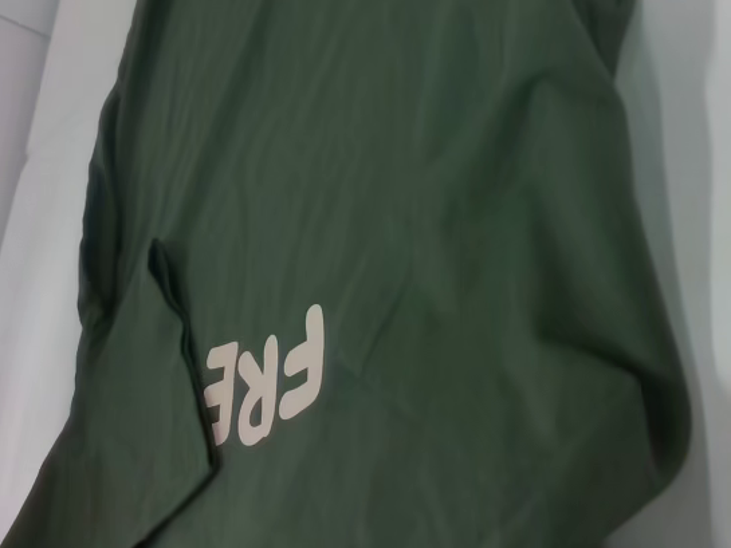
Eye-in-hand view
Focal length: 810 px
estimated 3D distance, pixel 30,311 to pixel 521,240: 633 millimeters.
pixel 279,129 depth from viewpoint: 446 millimeters.
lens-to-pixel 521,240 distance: 256 millimeters.
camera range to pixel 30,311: 775 millimeters.
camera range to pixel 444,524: 261 millimeters.
